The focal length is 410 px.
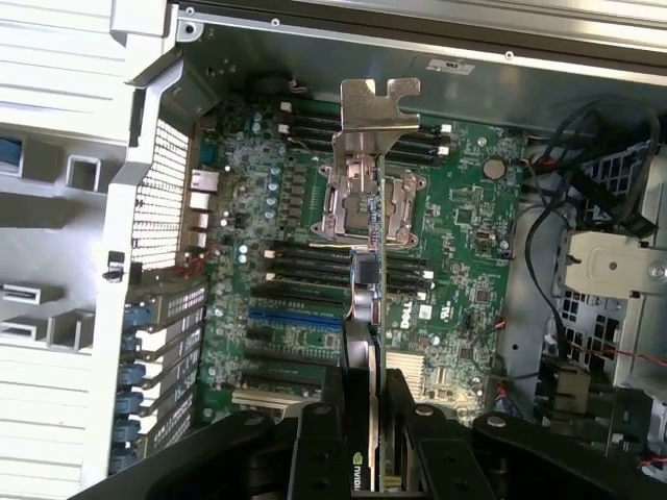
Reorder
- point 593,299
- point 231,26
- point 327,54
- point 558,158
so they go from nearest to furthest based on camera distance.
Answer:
point 231,26 < point 327,54 < point 593,299 < point 558,158

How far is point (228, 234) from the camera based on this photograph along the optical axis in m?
0.387

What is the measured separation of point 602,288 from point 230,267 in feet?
1.034

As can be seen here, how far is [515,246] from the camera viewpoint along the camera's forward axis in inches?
15.72

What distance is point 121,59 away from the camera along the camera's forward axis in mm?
400

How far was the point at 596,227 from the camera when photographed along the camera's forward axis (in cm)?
34.8

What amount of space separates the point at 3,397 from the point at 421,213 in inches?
18.21

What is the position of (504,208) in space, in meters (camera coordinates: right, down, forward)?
(0.163, -0.043, 0.392)

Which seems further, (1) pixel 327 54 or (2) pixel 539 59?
(1) pixel 327 54

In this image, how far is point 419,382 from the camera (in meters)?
0.396

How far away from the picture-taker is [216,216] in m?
0.384

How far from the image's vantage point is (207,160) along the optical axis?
37.9 cm

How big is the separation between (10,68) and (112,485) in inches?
18.83

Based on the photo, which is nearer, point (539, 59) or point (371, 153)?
point (371, 153)

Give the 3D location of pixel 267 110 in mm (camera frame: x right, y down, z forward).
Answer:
(-62, -134, 384)

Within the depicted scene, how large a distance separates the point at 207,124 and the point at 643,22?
1.076 ft

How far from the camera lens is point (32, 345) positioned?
41.6 centimetres

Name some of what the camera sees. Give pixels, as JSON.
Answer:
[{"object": "gpu", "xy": [367, 301]}]
